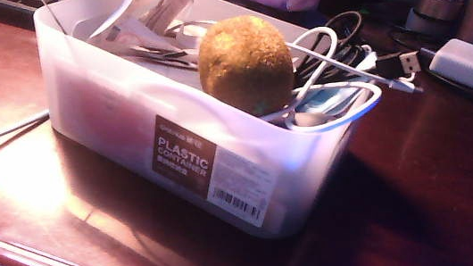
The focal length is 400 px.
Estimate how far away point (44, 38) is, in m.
0.27
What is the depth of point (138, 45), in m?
0.28
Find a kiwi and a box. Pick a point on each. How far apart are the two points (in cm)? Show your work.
Kiwi: pixel (244, 60), depth: about 23.6 cm
Box: pixel (253, 171), depth: about 23.2 cm
Offset across the image: about 6.5 cm
Depth offset = 23.6 - 23.2 = 0.4 cm
Straight-line distance = sqrt(offset across the image^2 + depth offset^2) = sqrt(6.5^2 + 0.4^2) = 6.5 cm
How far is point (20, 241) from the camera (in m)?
0.23
